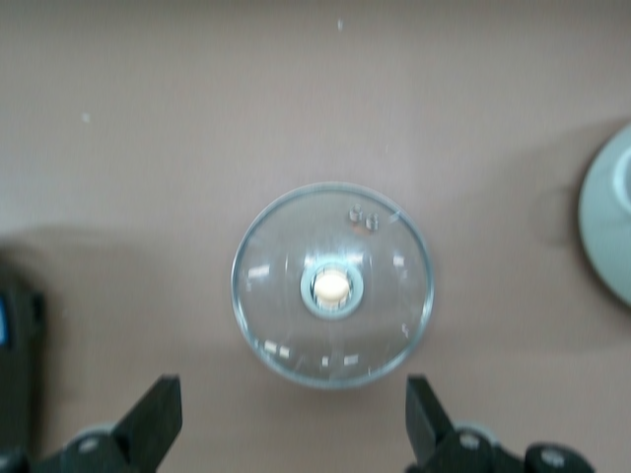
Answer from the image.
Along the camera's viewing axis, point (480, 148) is 46.0 centimetres out.
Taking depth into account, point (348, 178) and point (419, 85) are 14.5 centimetres apart.
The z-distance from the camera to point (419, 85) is 46.6 centimetres.
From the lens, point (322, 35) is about 47.3 centimetres away.
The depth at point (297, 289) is 46.1 centimetres.
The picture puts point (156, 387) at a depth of 13.8 centimetres.
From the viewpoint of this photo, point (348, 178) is 46.3 centimetres away.
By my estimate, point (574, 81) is 46.1 centimetres from the camera.
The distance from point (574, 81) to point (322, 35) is 31.2 centimetres.
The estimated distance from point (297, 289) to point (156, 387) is 32.4 centimetres.
